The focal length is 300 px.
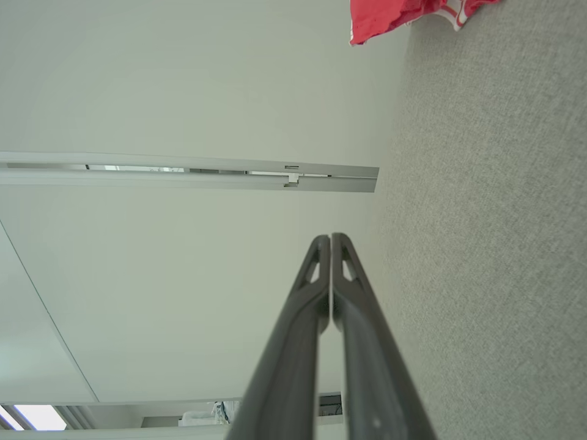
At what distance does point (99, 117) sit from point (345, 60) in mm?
571

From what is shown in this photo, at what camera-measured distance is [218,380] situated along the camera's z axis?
1278 millimetres

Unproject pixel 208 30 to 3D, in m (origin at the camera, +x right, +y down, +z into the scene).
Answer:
(-0.171, -0.385, 0.621)

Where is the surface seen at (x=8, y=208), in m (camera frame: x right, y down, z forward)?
(-0.756, -0.032, 0.840)

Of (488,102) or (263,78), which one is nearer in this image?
(488,102)

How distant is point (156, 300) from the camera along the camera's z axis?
1.019 metres

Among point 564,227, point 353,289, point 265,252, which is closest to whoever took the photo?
point 353,289

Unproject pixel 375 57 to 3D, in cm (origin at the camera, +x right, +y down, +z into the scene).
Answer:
(17.9, -35.3, 63.8)

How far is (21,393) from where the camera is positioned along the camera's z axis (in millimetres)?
1295

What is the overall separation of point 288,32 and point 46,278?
1001 mm

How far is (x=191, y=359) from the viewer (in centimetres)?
119.7

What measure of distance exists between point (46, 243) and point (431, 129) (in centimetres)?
105.5

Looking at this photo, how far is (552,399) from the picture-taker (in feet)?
0.437

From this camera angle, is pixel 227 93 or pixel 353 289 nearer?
pixel 353 289

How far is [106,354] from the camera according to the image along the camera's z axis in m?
1.173

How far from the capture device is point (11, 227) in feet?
2.860

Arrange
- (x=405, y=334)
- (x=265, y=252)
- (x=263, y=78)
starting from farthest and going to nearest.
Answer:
(x=265, y=252) → (x=263, y=78) → (x=405, y=334)

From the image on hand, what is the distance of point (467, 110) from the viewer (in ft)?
0.662

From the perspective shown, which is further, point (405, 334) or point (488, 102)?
point (405, 334)

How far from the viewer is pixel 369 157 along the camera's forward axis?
30.03 inches

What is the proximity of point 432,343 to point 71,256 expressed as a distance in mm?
1021

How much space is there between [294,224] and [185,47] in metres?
0.493

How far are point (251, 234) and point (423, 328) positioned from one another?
2.212ft
